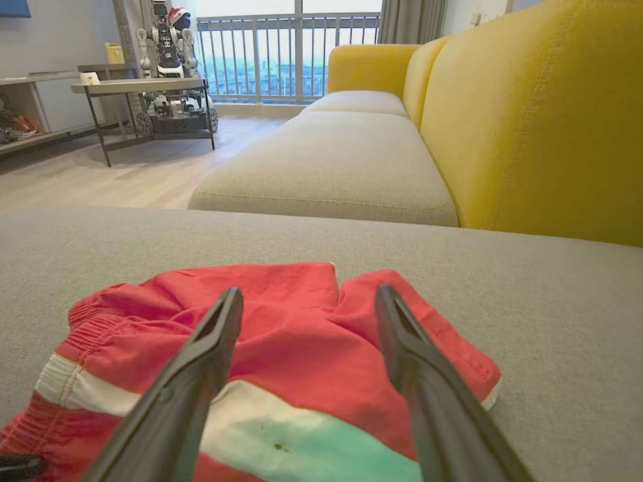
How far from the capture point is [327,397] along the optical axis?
0.478 ft

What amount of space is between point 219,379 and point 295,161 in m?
0.72

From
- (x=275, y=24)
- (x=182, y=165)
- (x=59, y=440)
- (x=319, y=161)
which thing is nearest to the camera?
(x=59, y=440)

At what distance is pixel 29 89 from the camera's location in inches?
80.97

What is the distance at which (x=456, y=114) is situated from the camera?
86.4 centimetres

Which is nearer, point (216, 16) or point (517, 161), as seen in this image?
point (517, 161)

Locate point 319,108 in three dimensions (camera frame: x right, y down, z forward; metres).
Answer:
(-0.011, -0.686, 1.783)

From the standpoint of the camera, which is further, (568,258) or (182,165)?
(182,165)

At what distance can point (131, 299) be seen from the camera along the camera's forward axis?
220 millimetres

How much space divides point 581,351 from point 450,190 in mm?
577

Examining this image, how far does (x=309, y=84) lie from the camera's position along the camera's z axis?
3882 mm

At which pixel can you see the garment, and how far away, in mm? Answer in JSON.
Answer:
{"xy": [276, 335], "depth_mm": 165}

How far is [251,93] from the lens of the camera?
4.02 metres

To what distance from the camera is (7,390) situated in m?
0.20

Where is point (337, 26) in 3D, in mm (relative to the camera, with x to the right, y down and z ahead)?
(158, -2221, 3592)

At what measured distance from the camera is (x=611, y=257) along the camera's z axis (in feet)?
1.33

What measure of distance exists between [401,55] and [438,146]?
1.93 m

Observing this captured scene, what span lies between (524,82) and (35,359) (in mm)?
676
